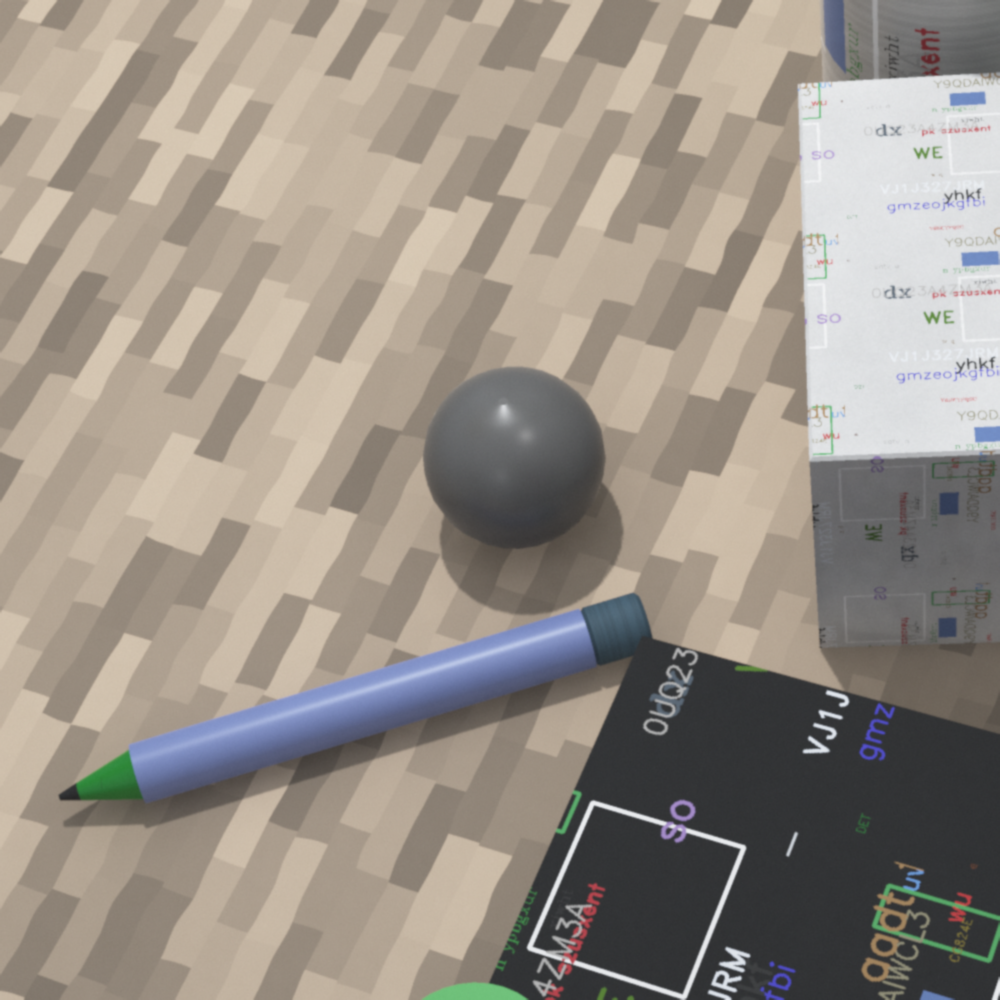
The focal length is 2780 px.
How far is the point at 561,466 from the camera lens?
2.208 feet

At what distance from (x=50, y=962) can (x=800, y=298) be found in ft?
0.86

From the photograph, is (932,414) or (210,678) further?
(210,678)

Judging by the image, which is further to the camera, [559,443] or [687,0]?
[687,0]

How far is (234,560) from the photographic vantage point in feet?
2.34

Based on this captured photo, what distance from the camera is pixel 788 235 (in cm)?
75.4

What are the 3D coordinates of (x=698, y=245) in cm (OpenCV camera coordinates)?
(5.4, -6.9, 75.6)

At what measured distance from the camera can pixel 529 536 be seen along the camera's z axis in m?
0.68

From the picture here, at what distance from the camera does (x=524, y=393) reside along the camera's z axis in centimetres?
67.6

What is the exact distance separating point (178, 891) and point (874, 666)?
17.5cm

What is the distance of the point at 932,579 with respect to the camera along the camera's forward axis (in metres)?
0.65

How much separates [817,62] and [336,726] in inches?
9.97

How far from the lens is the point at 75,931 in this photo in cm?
65.5

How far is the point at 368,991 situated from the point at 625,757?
0.08 meters

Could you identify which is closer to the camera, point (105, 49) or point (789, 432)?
point (789, 432)

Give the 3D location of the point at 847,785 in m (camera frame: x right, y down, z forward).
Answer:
(0.078, 0.064, 0.626)

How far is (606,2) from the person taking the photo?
81.5 cm
